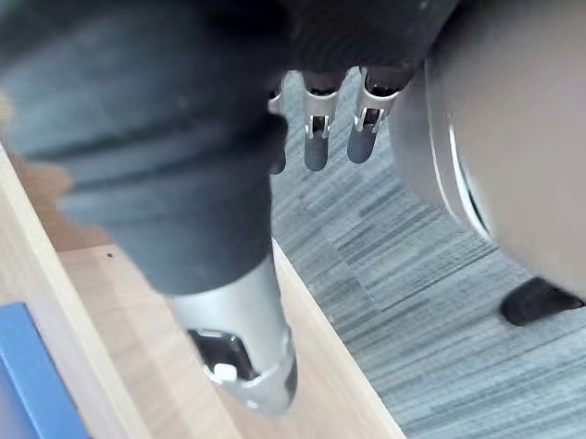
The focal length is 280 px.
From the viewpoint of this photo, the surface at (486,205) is 70 millimeters away.
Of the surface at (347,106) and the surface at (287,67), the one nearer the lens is the surface at (287,67).
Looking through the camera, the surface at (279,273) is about 660 millimeters away.
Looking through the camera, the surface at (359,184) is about 624 millimeters away.
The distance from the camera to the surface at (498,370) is 540 millimeters.
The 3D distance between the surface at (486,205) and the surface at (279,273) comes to 610 millimeters.
